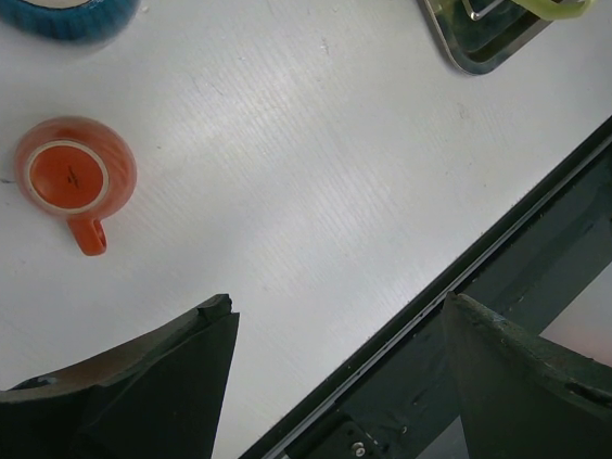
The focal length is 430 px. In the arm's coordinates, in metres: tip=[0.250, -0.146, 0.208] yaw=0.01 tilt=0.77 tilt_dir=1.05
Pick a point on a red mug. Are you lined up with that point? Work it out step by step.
Red mug: pixel (75, 165)
Spot straight below the gripper: (229, 223)
Gap right in the picture: about -0.088 m
Gap up in the picture: about 0.045 m
Picture right, in the arm's axes = (cos(yaw), sin(yaw)) = (cos(0.01), sin(0.01)) = (1.000, 0.010)
Picture up, in the arm's axes = (-sin(yaw), cos(yaw)) = (-0.010, 1.000)
Move = gap right * picture right + gap up * picture up = -0.088 * (1.000, 0.010) + 0.045 * (-0.010, 1.000) = (-0.088, 0.044) m
Target = tip + move = (0.250, -0.146) + (-0.088, 0.044) = (0.162, -0.102) m
Distance to move = sqrt((-0.088)^2 + 0.044^2) = 0.098 m
Lined up (within 0.02 m)? 0.098 >= 0.02, so no
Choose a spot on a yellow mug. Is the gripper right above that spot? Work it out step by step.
Yellow mug: pixel (555, 11)
Spot straight below the gripper: (229, 223)
Gap right in the picture: about 0.229 m
Gap up in the picture: about 0.152 m
Picture right, in the arm's axes = (cos(yaw), sin(yaw)) = (cos(0.01), sin(0.01)) = (1.000, 0.010)
Picture up, in the arm's axes = (-sin(yaw), cos(yaw)) = (-0.010, 1.000)
Move = gap right * picture right + gap up * picture up = 0.229 * (1.000, 0.010) + 0.152 * (-0.010, 1.000) = (0.227, 0.154) m
Target = tip + move = (0.250, -0.146) + (0.227, 0.154) = (0.477, 0.008) m
Distance to move = sqrt(0.227^2 + 0.154^2) = 0.274 m
Lined up (within 0.02 m)? 0.274 >= 0.02, so no
